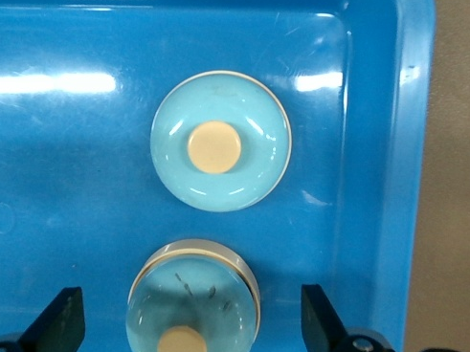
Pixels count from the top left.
vertical error from the gripper's centerline to the blue tray at (54, 35), wrist view (inches; use signs: + is up):
+4.6
the blue tray at (54, 35) horizontal side vs hand:
left
sensor-to-blue tray at (54, 35) distance (inches):
7.1
